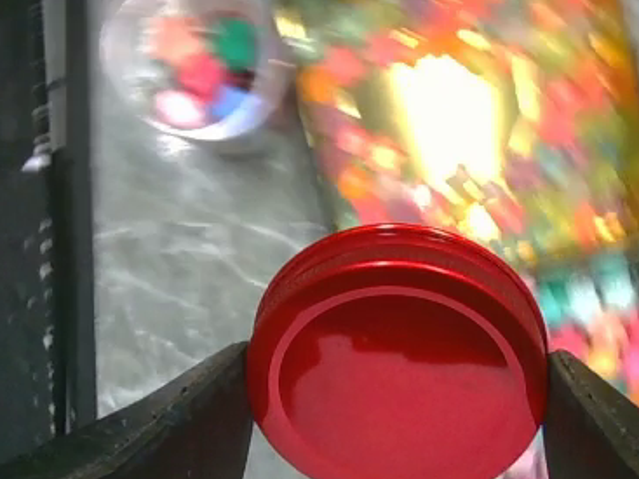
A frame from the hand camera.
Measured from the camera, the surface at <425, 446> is 6 in away.
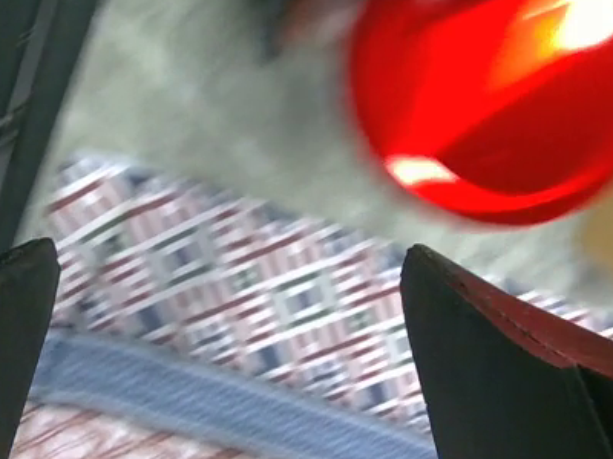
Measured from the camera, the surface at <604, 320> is 13 in away.
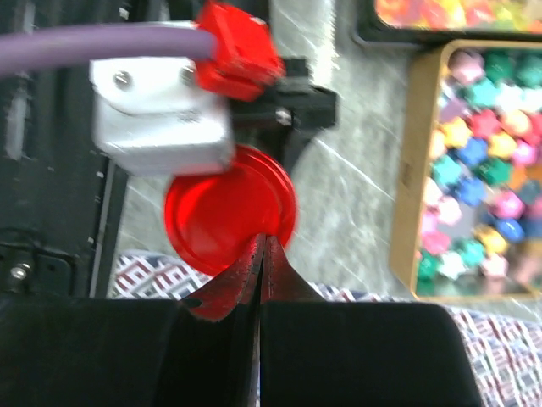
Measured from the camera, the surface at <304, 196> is 11 in away.
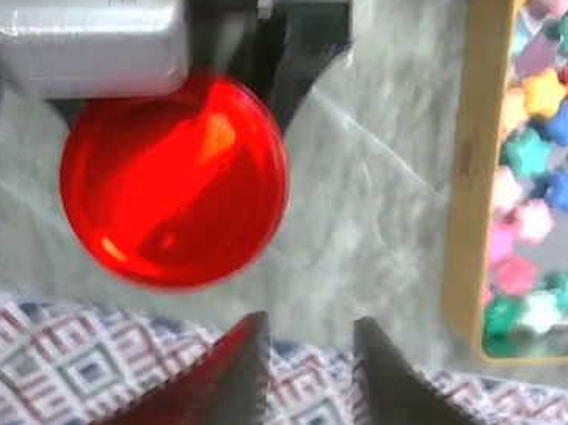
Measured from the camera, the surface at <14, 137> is 11 in away.
